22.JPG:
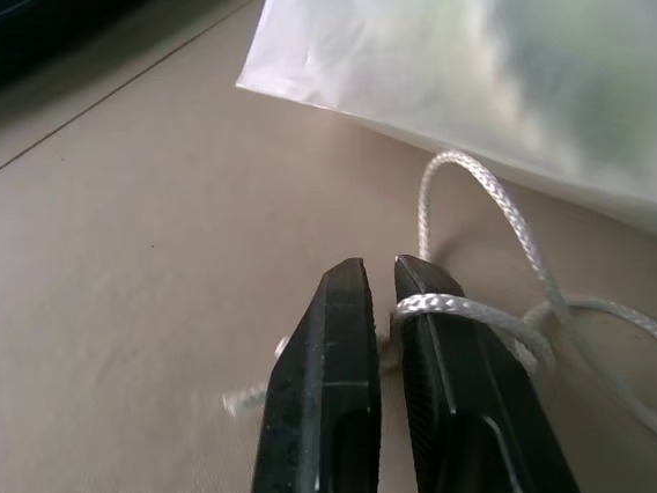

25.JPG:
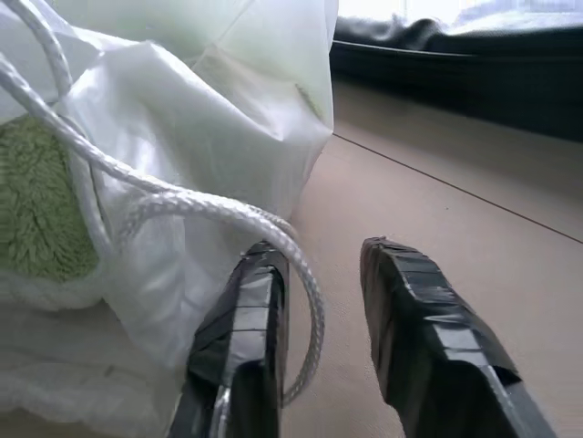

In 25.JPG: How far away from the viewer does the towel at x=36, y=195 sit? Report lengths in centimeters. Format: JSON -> {"answer_cm": 8.0}
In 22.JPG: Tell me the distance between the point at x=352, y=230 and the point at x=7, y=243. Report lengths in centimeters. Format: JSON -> {"answer_cm": 9.3}
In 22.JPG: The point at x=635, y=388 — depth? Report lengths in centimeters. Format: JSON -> {"answer_cm": 8.4}
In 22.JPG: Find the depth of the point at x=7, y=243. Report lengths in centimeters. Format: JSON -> {"answer_cm": 12.3}
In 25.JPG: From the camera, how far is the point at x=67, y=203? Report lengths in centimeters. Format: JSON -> {"answer_cm": 8.0}
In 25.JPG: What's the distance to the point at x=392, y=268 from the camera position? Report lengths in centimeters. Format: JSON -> {"answer_cm": 7.6}
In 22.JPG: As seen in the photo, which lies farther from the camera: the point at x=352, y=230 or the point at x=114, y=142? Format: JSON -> {"answer": "point at x=114, y=142"}
